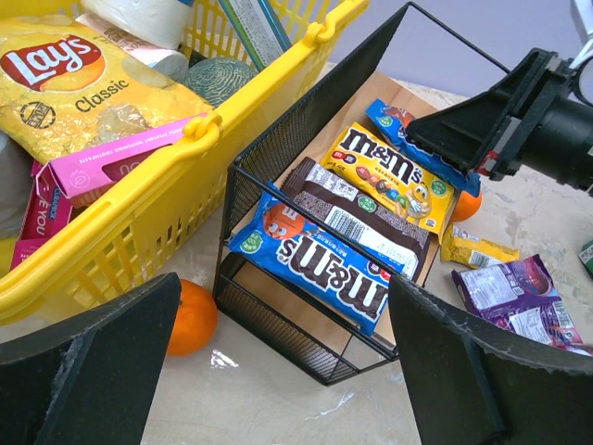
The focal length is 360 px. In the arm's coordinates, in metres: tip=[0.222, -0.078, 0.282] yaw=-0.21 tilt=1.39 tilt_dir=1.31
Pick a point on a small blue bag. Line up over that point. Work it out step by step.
Small blue bag: at (283, 243)
Spot straight below the gripper: (222, 379)
Error right in the image ≈ 0.019 m
Error up in the image ≈ 0.066 m
Image right, in the arm's axes = (cos(yaw), sin(yaw)) = (cos(-0.21), sin(-0.21)) = (0.978, -0.208)
Image up, in the arm's axes = (-sin(yaw), cos(yaw)) = (0.208, 0.978)
Move = error right · image right + error up · image up = 0.019 · (0.978, -0.208) + 0.066 · (0.208, 0.978) = (0.032, 0.061) m
New position = tip + move = (0.222, -0.078) + (0.032, 0.061) = (0.254, -0.017) m
Length of the move = √(0.032² + 0.061²) = 0.069 m
Lined up to begin with (within 0.02 m)? 0.069 ≥ 0.02, so no
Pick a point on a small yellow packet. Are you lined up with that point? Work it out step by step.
Small yellow packet: at (461, 247)
Spot straight below the gripper: (222, 379)
Error right in the image ≈ 0.324 m
Error up in the image ≈ 0.188 m
Image right, in the arm's axes = (cos(yaw), sin(yaw)) = (cos(-0.21), sin(-0.21)) = (0.978, -0.208)
Image up, in the arm's axes = (-sin(yaw), cos(yaw)) = (0.208, 0.978)
Move = error right · image right + error up · image up = 0.324 · (0.978, -0.208) + 0.188 · (0.208, 0.978) = (0.356, 0.116) m
New position = tip + move = (0.222, -0.078) + (0.356, 0.116) = (0.578, 0.038) m
Length of the move = √(0.356² + 0.116²) = 0.374 m
Lined up (within 0.02 m)? 0.374 ≥ 0.02, so no
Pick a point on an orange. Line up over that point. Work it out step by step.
Orange: at (196, 319)
Spot straight below the gripper: (222, 379)
Error right in the image ≈ -0.033 m
Error up in the image ≈ 0.044 m
Image right, in the arm's axes = (cos(yaw), sin(yaw)) = (cos(-0.21), sin(-0.21)) = (0.978, -0.208)
Image up, in the arm's axes = (-sin(yaw), cos(yaw)) = (0.208, 0.978)
Move = error right · image right + error up · image up = -0.033 · (0.978, -0.208) + 0.044 · (0.208, 0.978) = (-0.023, 0.050) m
New position = tip + move = (0.222, -0.078) + (-0.023, 0.050) = (0.199, -0.028) m
Length of the move = √((-0.023)² + 0.050²) = 0.055 m
Lined up to begin with (within 0.02 m)? 0.055 ≥ 0.02, so no
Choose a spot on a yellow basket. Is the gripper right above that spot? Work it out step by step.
Yellow basket: at (182, 192)
Spot straight below the gripper: (222, 379)
Error right in the image ≈ -0.058 m
Error up in the image ≈ 0.114 m
Image right, in the arm's axes = (cos(yaw), sin(yaw)) = (cos(-0.21), sin(-0.21)) = (0.978, -0.208)
Image up, in the arm's axes = (-sin(yaw), cos(yaw)) = (0.208, 0.978)
Move = error right · image right + error up · image up = -0.058 · (0.978, -0.208) + 0.114 · (0.208, 0.978) = (-0.033, 0.124) m
New position = tip + move = (0.222, -0.078) + (-0.033, 0.124) = (0.189, 0.046) m
Length of the move = √((-0.033)² + 0.124²) = 0.128 m
Lined up (within 0.02 m)? 0.128 ≥ 0.02, so no
